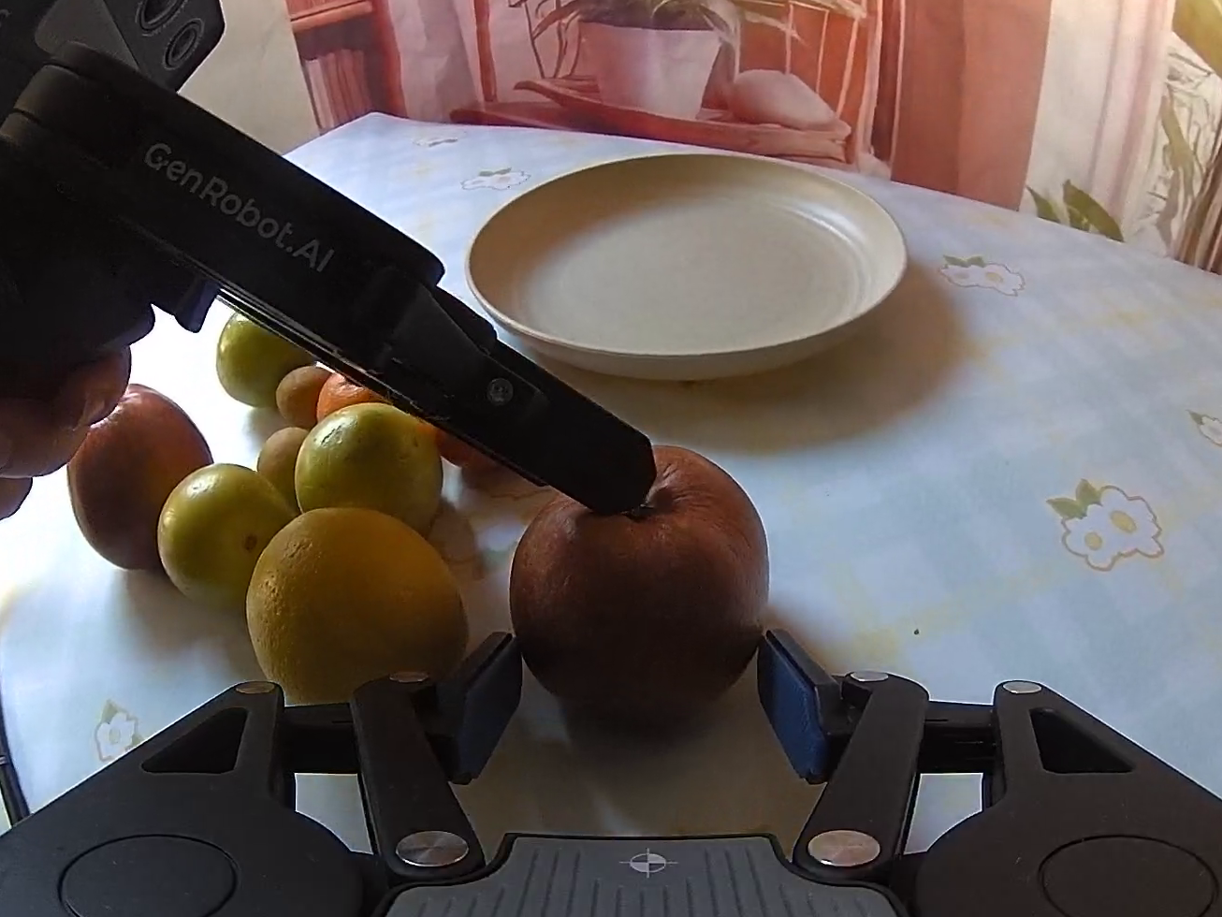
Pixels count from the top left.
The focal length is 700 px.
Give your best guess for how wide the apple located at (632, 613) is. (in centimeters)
Close to 5.4 cm.

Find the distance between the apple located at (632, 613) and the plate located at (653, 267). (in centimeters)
Approximately 23.6 cm.

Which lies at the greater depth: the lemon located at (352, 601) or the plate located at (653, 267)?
The plate is farther.

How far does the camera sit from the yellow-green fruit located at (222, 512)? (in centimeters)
Depth: 18.3 cm.

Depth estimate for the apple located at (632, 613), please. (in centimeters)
12.2 cm or so.

